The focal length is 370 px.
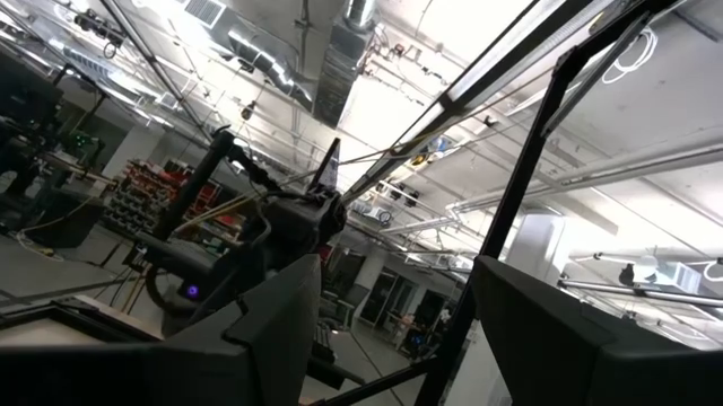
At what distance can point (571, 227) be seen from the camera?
4033 millimetres

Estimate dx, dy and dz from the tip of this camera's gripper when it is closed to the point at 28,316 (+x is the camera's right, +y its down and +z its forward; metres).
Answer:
(-0.576, 0.166, 0.501)

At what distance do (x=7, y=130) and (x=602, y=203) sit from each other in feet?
19.16

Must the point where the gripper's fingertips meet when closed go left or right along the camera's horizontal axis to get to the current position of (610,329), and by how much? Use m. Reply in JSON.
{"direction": "right", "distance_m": 0.033}

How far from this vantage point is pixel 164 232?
3.730ft

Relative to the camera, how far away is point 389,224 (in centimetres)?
578.3

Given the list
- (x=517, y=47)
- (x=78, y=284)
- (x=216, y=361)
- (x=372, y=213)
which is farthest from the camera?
(x=372, y=213)

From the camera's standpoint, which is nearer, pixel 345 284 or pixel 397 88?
pixel 397 88

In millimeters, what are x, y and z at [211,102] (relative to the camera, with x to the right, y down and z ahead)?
(-2260, -1543, 5381)

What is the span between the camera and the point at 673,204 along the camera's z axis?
3.34m

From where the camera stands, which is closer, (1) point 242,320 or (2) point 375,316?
(1) point 242,320

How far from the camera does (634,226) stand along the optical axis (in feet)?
12.71

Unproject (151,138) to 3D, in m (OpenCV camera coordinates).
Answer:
(-2.965, -0.952, 5.061)

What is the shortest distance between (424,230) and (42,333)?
5.34 meters

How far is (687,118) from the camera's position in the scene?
100.06 inches

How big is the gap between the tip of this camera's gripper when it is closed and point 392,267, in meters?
5.53

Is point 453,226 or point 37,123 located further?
point 453,226

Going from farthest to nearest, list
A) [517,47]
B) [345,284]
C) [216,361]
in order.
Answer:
[345,284]
[517,47]
[216,361]

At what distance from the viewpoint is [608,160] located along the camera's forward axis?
3221 mm

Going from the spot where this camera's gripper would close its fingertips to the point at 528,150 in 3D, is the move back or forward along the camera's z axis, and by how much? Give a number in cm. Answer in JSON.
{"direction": "forward", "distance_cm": 77.6}

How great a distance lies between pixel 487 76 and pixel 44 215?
4191 mm

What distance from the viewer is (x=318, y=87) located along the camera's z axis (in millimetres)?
3812

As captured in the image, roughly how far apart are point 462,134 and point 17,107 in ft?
14.36

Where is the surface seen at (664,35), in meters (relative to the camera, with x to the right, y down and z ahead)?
(1.811, -1.034, 2.187)

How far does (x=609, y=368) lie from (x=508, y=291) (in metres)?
0.03

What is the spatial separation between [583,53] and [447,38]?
2232 mm

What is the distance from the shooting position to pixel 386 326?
17.200 ft
